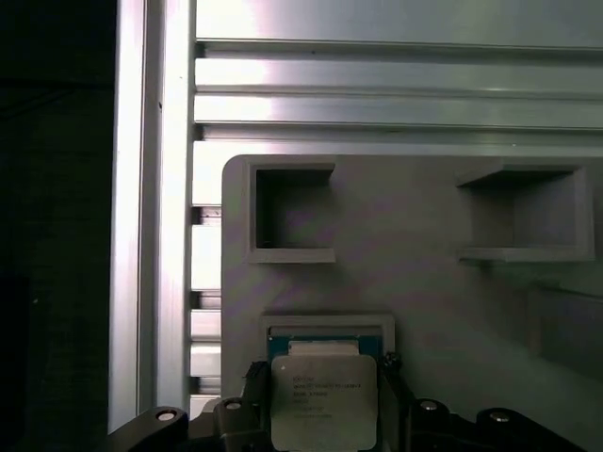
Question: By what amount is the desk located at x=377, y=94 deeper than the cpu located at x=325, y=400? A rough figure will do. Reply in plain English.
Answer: 32 millimeters farther.

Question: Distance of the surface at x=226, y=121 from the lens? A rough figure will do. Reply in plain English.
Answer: Maybe 179 millimeters.

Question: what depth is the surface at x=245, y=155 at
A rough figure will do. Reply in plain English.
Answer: 171 millimeters, roughly.

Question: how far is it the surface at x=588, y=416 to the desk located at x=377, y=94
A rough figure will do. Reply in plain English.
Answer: Straight line: 180 millimeters.

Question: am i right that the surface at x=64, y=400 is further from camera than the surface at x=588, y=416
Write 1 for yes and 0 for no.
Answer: 1

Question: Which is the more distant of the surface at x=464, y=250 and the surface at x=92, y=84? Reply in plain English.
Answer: I think the surface at x=92, y=84.

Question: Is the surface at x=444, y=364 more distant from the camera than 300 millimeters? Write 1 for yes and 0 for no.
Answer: 0

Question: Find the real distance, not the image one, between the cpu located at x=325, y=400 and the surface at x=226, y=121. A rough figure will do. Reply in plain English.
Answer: approx 133 millimeters

